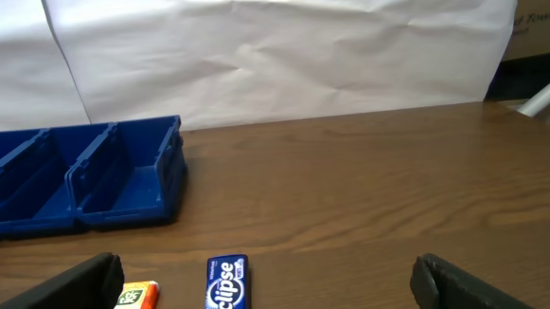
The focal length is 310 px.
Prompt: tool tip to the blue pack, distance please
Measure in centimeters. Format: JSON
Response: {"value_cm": 18.6}

